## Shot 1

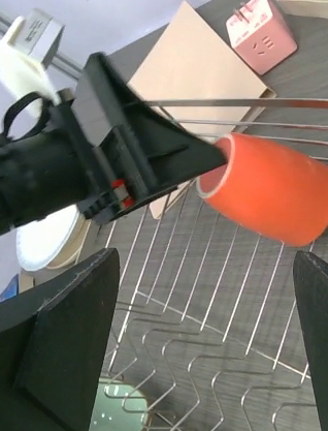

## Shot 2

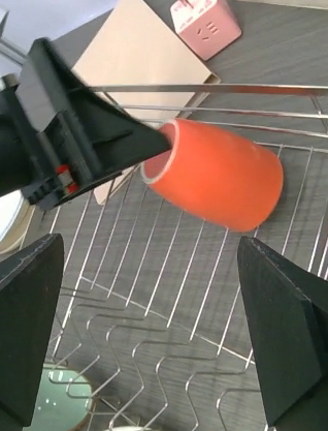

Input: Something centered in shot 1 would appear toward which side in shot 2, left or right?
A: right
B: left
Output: B
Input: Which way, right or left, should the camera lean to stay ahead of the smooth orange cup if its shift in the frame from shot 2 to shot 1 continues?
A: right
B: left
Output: A
